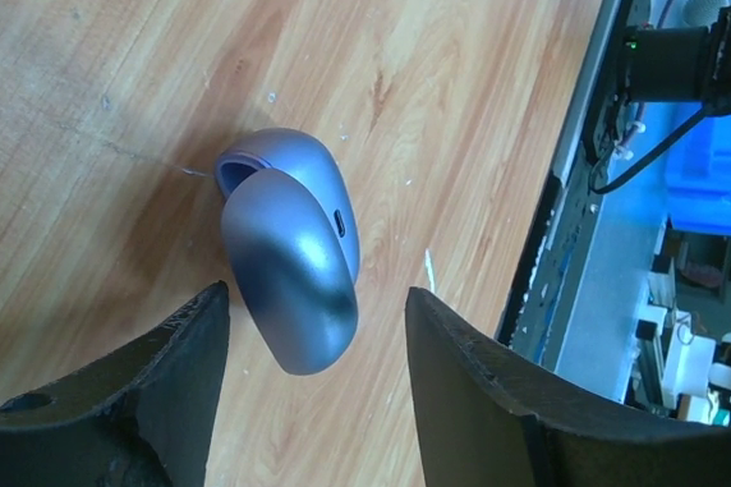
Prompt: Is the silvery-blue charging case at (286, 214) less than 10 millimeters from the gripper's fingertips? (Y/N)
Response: N

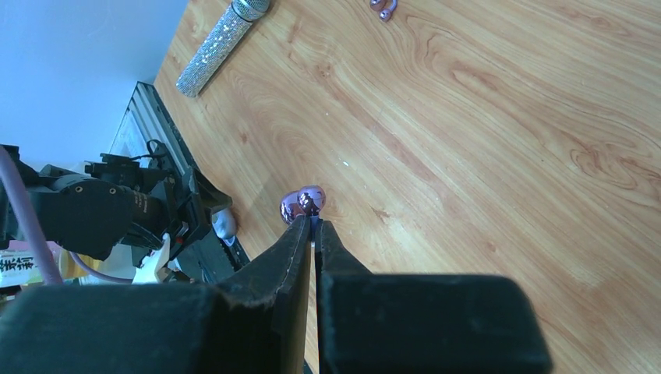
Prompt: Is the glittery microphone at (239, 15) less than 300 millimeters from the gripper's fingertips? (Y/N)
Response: N

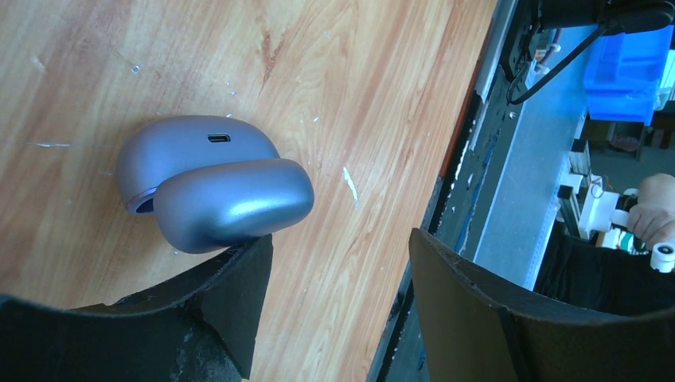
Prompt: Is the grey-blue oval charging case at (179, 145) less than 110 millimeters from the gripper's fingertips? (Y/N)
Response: Y

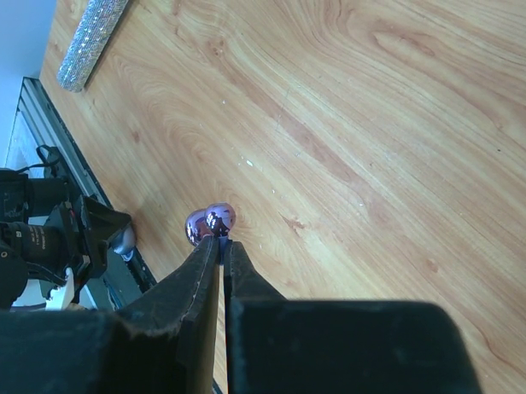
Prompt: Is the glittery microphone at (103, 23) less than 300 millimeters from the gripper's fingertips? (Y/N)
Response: N

